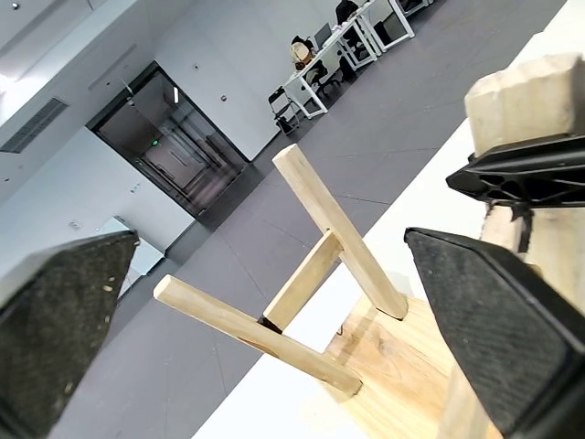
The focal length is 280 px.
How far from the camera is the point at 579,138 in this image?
111 mm

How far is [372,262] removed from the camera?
1.042ft

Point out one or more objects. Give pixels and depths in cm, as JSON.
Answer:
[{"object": "crossbar", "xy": [302, 279], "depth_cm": 28.5}]

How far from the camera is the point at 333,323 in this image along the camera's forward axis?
0.43 meters

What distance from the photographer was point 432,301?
8.2 cm

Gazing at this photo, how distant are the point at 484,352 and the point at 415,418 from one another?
26.2 centimetres

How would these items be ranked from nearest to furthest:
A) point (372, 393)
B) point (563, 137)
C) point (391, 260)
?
point (563, 137)
point (372, 393)
point (391, 260)

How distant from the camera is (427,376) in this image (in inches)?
10.99

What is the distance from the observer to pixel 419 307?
1.110 feet

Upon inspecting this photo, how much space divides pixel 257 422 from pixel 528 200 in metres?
0.42

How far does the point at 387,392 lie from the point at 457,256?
11.40 inches

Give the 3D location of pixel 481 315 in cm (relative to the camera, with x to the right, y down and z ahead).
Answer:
(4.3, 1.9, 6.1)

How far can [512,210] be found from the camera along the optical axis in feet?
0.46

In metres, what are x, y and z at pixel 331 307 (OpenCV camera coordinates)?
(0.071, 0.130, 0.457)

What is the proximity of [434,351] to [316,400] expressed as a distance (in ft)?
0.52

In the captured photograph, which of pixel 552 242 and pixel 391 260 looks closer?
pixel 552 242

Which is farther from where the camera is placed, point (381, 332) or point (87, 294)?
point (381, 332)

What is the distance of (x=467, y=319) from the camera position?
0.218ft
